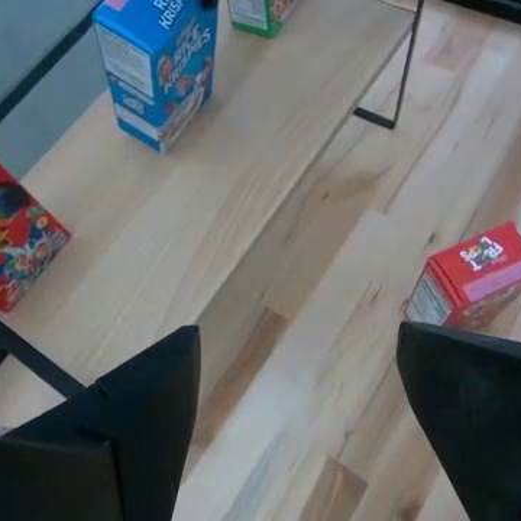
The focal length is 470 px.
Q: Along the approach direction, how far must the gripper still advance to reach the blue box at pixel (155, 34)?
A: around 21.2 centimeters
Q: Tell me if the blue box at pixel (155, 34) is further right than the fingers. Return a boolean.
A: false
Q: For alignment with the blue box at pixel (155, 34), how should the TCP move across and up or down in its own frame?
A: left: 7.0 centimeters, then up: 9.0 centimeters
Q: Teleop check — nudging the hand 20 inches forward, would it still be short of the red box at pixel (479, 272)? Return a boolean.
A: false
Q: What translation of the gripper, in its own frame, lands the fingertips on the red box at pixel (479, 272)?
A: right: 14.9 centimeters, then down: 6.3 centimeters, then forward: 21.4 centimeters
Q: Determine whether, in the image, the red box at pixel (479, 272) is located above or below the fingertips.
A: above
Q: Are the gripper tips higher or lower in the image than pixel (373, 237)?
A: lower
